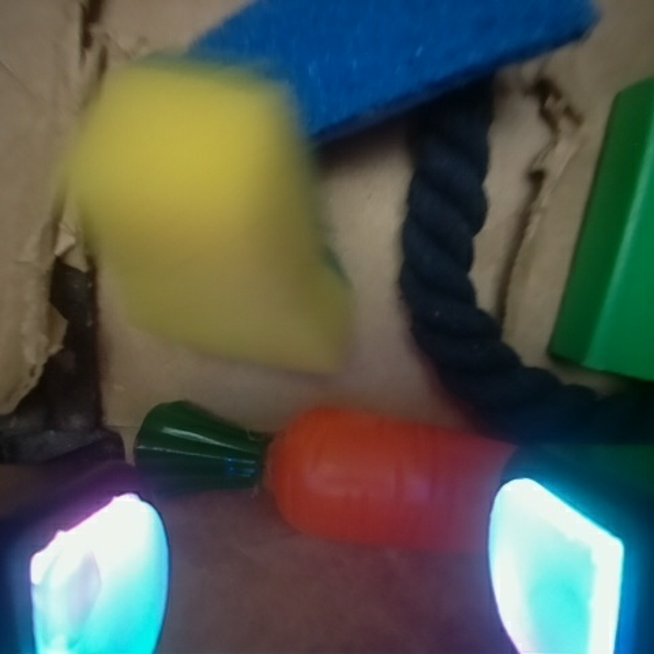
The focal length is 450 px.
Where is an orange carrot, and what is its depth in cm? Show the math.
Position in the image: (387, 478)
Opposite edges: (376, 546), (393, 417)
Size in the image = √((393 − 376)² + (546 − 417)²) = 130 px
Actual size ≈ 2.8 cm
Depth = focal length × actual size ÷ size in the image = 450 × 2.8 ÷ 130 = 9.7 cm
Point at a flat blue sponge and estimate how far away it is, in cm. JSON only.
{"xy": [393, 53], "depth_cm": 7.4}
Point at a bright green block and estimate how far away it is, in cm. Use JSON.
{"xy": [646, 233], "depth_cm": 8.5}
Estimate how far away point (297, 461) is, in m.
0.095
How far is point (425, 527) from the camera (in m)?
0.093
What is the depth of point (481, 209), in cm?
9.2
